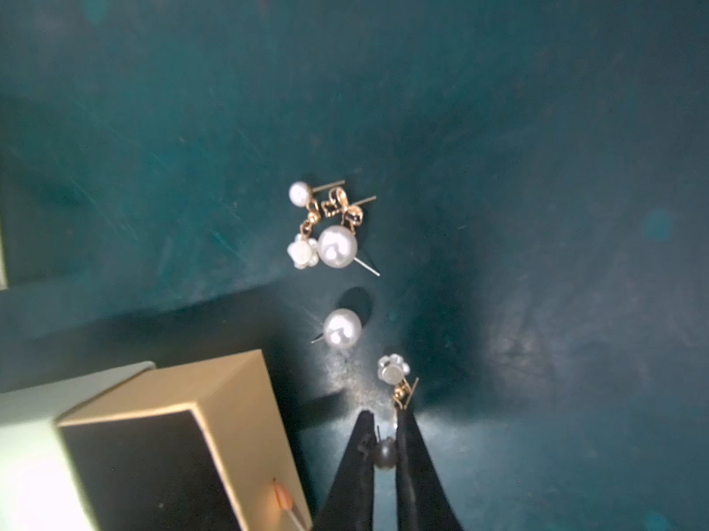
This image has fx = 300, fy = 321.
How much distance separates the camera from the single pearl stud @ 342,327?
That's 12.9 centimeters.
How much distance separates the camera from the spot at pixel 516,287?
That's 12.3 centimeters.
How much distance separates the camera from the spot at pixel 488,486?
That's 13.1 centimeters.
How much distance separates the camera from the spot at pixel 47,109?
That's 16.3 centimeters.
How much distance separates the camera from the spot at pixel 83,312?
That's 16.5 centimeters.
